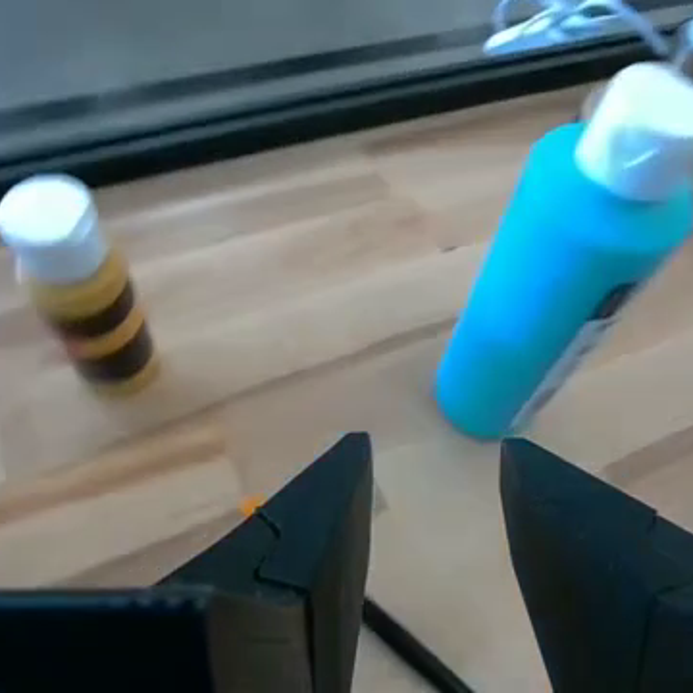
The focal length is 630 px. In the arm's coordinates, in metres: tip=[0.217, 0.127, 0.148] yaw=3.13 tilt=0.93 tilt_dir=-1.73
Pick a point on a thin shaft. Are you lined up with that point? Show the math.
Thin shaft: at (405, 645)
Where the gripper would land if lowered vertically: (331, 613)
Error right in the picture ≈ 0.027 m
Error up in the picture ≈ -0.011 m
Picture right, in the arm's axes = (cos(yaw), sin(yaw)) = (cos(3.13), sin(3.13)) = (-1.000, 0.012)
Picture up, in the arm's axes = (-sin(yaw), cos(yaw)) = (-0.012, -1.000)
Move = error right × picture right + error up × picture up = 0.027 × (-1.000, 0.012) + (-0.011) × (-0.012, -1.000) = (-0.027, 0.011) m
Goal = tip + move = (0.217, 0.127) + (-0.027, 0.011) = (0.190, 0.138) m
Length of the move = √((-0.027)² + 0.011²) = 0.029 m
Lined up (within 0.02 m)? 0.029 ≥ 0.02, so no
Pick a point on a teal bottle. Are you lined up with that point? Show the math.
Teal bottle: at (568, 270)
Where the gripper would land if lowered vertically: (331, 613)
Error right in the picture ≈ 0.047 m
Error up in the picture ≈ 0.069 m
Picture right, in the arm's axes = (cos(yaw), sin(yaw)) = (cos(3.13), sin(3.13)) = (-1.000, 0.012)
Picture up, in the arm's axes = (-sin(yaw), cos(yaw)) = (-0.012, -1.000)
Move = error right × picture right + error up × picture up = 0.047 × (-1.000, 0.012) + 0.069 × (-0.012, -1.000) = (-0.048, -0.068) m
Goal = tip + move = (0.217, 0.127) + (-0.048, -0.068) = (0.169, 0.059) m
Length of the move = √((-0.048)² + (-0.068)²) = 0.083 m
Lined up (within 0.02 m)? 0.083 ≥ 0.02, so no
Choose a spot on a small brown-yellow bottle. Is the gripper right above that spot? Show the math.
Small brown-yellow bottle: at (77, 289)
Where the gripper would land if lowered vertically: (331, 613)
Error right in the picture ≈ -0.095 m
Error up in the picture ≈ 0.083 m
Picture right, in the arm's axes = (cos(yaw), sin(yaw)) = (cos(3.13), sin(3.13)) = (-1.000, 0.012)
Picture up, in the arm's axes = (-sin(yaw), cos(yaw)) = (-0.012, -1.000)
Move = error right × picture right + error up × picture up = -0.095 × (-1.000, 0.012) + 0.083 × (-0.012, -1.000) = (0.094, -0.084) m
Goal = tip + move = (0.217, 0.127) + (0.094, -0.084) = (0.311, 0.043) m
Length of the move = √(0.094² + (-0.084)²) = 0.126 m
Lined up (within 0.02 m)? 0.126 ≥ 0.02, so no
